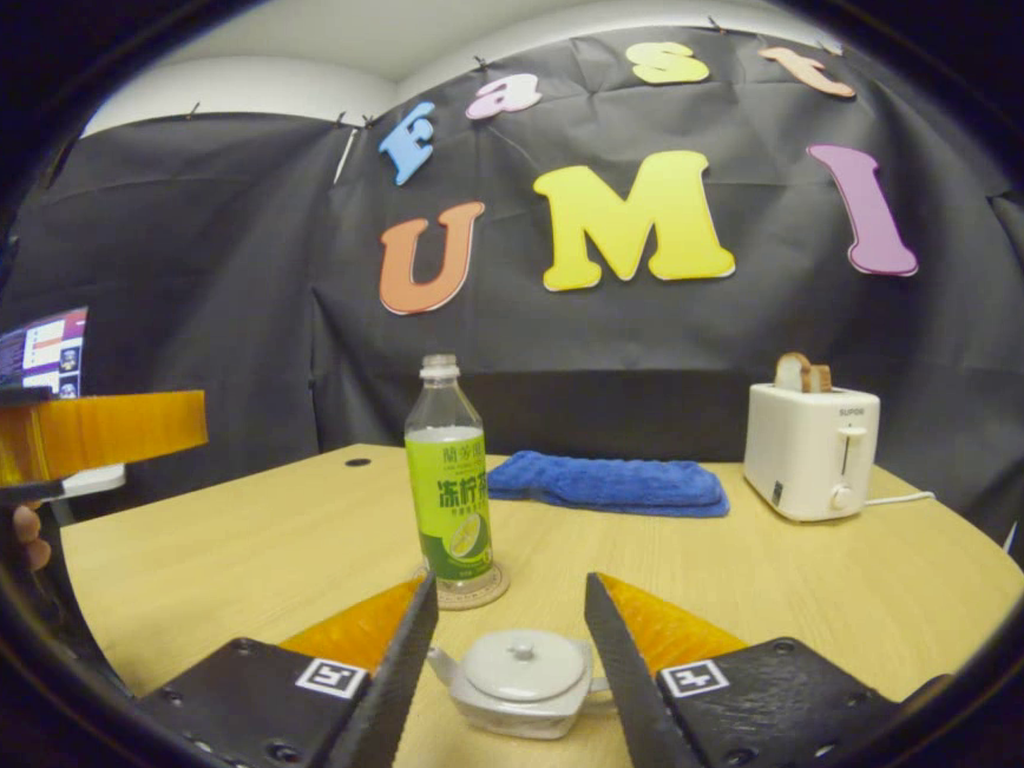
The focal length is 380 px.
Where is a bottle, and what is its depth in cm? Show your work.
Location: (446, 437)
Opposite edges: (410, 477), (485, 470)
Span in pixels = sqrt((485 - 410)^2 + (477 - 470)^2) = 75 px
Actual span ≈ 5.3 cm
Distance from the camera = focal length * actual span / span in pixels = 380 * 5.3 / 75 = 26.9 cm
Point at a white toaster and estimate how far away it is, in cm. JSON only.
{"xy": [813, 428], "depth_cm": 29.6}
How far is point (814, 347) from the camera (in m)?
0.441
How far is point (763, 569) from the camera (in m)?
0.253
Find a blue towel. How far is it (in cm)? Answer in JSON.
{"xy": [645, 487], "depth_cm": 44.5}
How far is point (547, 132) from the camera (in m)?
0.638
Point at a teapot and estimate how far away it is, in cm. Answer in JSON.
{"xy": [519, 684], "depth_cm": 10.5}
